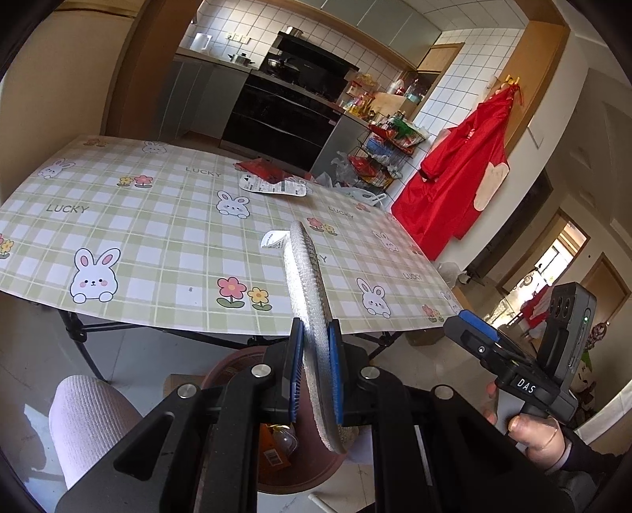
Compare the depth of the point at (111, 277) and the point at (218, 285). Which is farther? point at (218, 285)
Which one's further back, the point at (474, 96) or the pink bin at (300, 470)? point at (474, 96)
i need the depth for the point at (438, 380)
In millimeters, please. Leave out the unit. 1124
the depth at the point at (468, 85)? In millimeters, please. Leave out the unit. 1130
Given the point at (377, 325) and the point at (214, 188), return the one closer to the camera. point at (377, 325)
